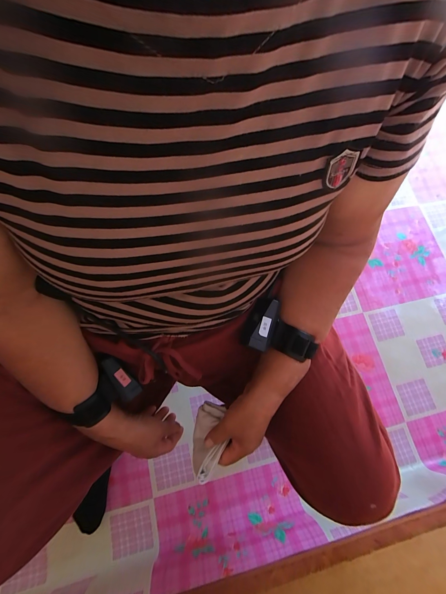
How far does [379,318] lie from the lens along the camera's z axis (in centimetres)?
84.6

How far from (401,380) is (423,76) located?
2.783 ft

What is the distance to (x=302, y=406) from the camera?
35.0cm

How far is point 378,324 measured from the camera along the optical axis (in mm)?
840

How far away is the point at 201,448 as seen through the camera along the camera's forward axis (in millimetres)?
375

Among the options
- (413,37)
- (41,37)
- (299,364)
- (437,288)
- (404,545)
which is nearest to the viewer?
(41,37)

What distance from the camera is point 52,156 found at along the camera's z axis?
143mm

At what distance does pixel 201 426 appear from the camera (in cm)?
38.9

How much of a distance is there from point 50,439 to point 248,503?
1.774 feet

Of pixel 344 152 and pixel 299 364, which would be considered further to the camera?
pixel 299 364

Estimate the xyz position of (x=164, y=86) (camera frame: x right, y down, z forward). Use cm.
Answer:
(-2.9, -10.4, 13.2)

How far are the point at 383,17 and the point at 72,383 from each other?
0.394 m

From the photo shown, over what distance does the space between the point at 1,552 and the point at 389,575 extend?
564 mm

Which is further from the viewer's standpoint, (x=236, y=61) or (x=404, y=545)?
(x=404, y=545)

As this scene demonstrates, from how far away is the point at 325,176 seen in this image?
195 mm

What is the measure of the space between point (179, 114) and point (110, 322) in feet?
0.759

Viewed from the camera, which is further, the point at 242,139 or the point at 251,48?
the point at 242,139

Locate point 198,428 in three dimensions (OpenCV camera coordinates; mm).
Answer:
(-36, 194, 395)

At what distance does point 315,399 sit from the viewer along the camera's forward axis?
347mm

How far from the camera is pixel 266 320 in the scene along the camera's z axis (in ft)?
1.080

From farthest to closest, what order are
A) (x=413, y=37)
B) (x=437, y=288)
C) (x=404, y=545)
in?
(x=437, y=288)
(x=404, y=545)
(x=413, y=37)

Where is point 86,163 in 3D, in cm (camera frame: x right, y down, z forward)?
(-7.6, -7.4, 14.9)

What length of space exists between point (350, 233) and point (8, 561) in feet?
1.674
